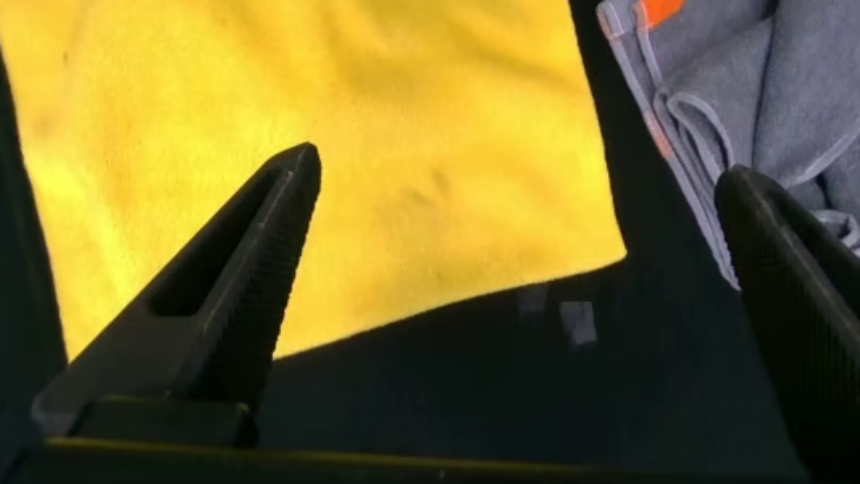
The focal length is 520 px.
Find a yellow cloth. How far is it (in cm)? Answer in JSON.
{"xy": [207, 52], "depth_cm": 23.7}
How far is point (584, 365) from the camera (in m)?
0.29
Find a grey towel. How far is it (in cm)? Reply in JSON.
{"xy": [755, 29], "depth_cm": 29.6}
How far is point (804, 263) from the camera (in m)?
0.09
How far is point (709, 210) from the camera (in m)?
0.30
